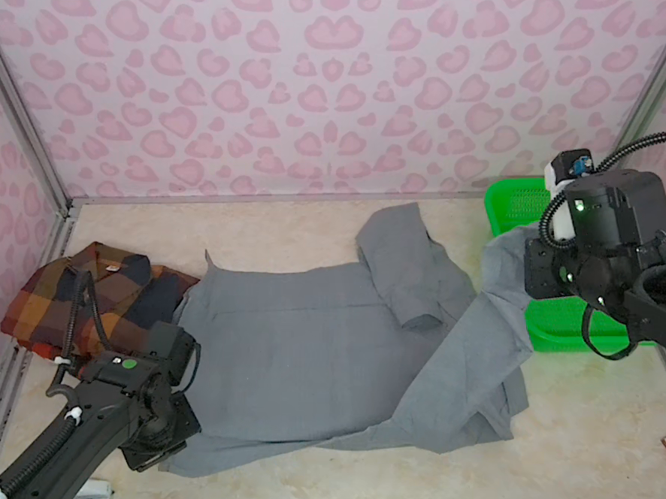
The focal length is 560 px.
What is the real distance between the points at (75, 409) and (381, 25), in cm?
77.8
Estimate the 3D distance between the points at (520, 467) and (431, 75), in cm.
68.8
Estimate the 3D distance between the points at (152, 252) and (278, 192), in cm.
30.5
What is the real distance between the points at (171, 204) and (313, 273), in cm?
36.0
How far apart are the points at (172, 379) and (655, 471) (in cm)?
74.2
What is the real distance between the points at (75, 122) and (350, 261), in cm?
60.9
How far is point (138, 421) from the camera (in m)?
0.591
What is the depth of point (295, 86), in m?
1.054
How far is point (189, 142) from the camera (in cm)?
115.2
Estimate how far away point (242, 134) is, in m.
1.137
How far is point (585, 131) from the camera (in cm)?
113.8
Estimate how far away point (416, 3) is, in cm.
94.1
